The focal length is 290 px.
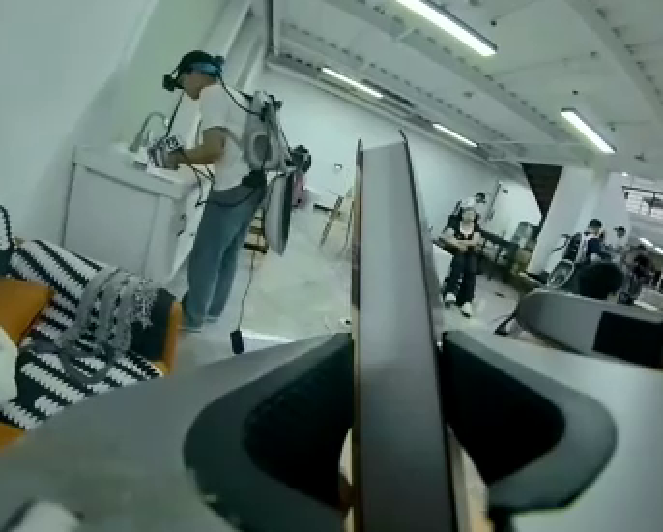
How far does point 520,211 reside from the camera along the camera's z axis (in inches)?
158.78

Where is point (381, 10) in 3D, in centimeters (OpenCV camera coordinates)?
(41.2, -258.1, 221.6)

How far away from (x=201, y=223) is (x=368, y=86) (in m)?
3.747

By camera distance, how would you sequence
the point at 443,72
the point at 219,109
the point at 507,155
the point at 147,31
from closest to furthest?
1. the point at 219,109
2. the point at 147,31
3. the point at 443,72
4. the point at 507,155

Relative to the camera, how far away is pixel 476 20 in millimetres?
1730

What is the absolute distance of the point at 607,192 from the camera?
3157 millimetres

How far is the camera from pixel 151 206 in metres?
1.134

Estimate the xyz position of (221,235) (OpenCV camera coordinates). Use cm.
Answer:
(-51.5, -12.9, 136.9)

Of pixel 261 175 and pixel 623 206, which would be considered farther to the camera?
pixel 623 206

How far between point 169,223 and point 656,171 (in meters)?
4.910

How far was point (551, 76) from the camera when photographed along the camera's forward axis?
195.8cm

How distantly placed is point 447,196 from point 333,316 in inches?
122.22

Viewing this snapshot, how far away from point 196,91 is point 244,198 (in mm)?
538

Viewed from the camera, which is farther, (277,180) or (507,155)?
(507,155)

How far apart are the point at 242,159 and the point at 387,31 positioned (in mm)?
2436

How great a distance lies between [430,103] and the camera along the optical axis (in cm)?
381.9

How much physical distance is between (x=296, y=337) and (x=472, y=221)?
8.491ft

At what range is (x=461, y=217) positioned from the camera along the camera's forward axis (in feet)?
10.964

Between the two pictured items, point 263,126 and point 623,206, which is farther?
point 623,206

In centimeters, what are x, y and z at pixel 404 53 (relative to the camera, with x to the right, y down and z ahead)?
(84.8, -264.8, 293.1)

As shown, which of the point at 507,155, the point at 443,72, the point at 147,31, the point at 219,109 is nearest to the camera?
the point at 219,109

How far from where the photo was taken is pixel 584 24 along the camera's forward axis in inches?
38.50

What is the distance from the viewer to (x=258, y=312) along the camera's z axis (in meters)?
1.964
